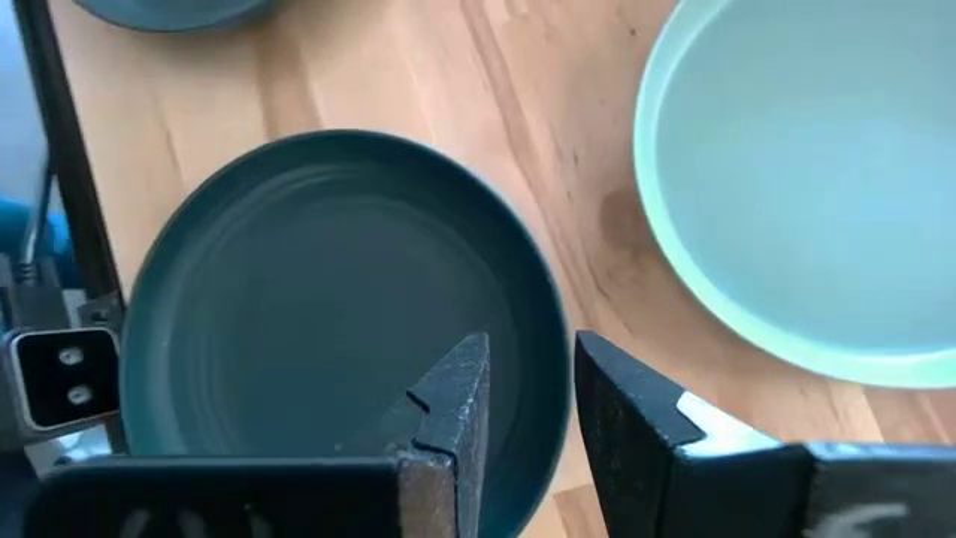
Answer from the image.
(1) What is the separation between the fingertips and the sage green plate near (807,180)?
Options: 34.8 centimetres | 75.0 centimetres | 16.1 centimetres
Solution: 16.1 centimetres
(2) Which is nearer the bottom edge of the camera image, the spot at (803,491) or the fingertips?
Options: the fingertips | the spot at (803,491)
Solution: the spot at (803,491)
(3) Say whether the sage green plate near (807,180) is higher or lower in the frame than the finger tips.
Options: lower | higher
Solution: higher
